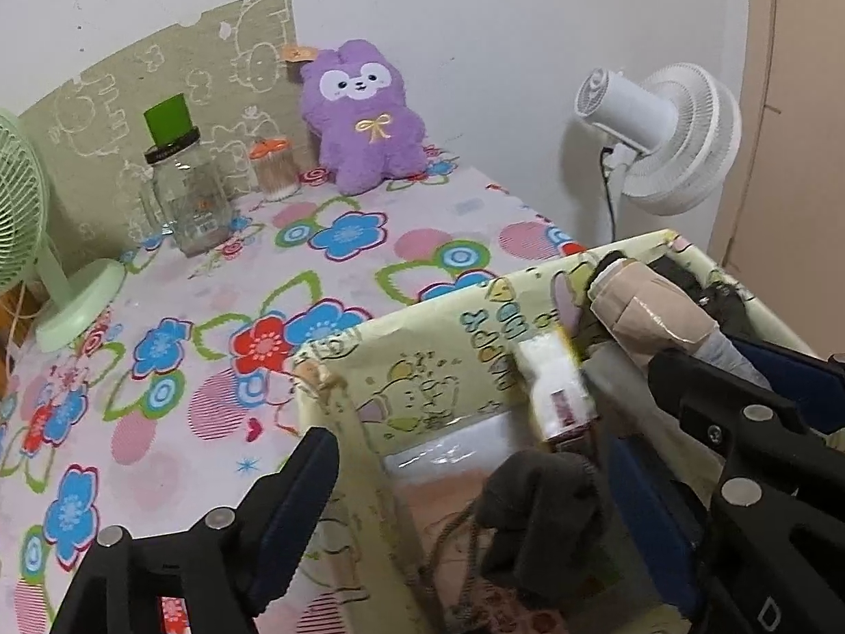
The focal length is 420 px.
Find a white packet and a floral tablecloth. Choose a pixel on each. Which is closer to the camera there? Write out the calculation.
White packet: pixel (554, 384), depth ≈ 15.8 cm
Floral tablecloth: pixel (191, 323), depth ≈ 33.3 cm
Depths: 15.8 < 33.3
Closer to the camera: white packet
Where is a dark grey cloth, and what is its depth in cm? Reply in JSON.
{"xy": [541, 515], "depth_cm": 11.8}
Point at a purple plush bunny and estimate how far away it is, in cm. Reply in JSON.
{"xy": [364, 117], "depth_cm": 44.6}
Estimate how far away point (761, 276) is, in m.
1.02
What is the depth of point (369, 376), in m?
0.17
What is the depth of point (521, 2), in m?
0.54
